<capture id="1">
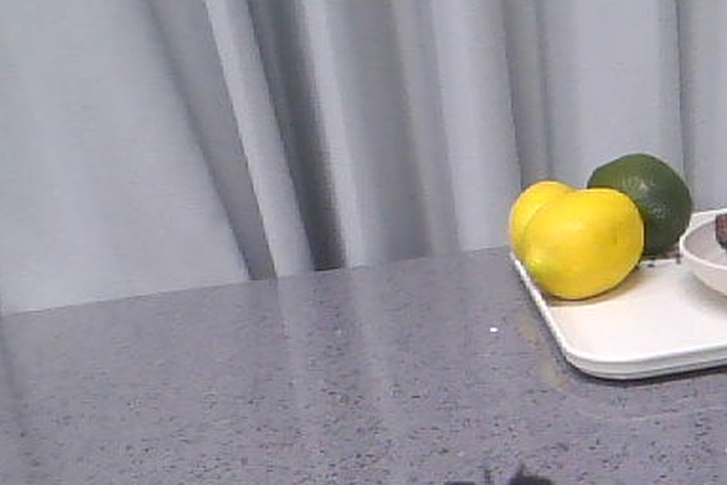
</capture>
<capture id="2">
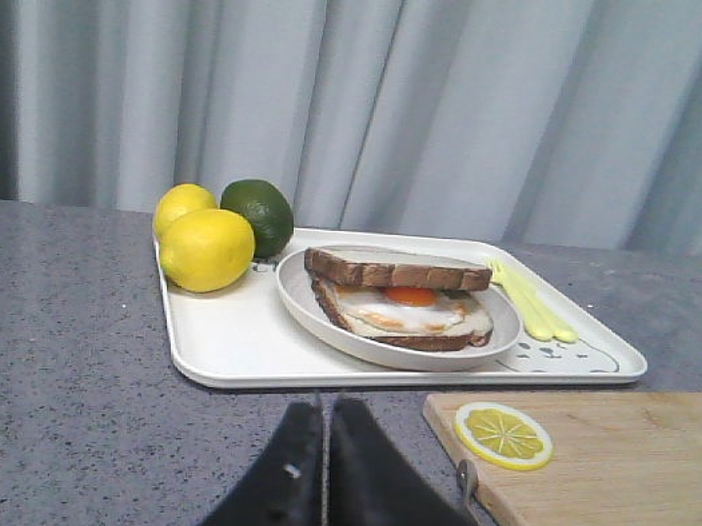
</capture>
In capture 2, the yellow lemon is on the left.
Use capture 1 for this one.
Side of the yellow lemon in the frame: right.
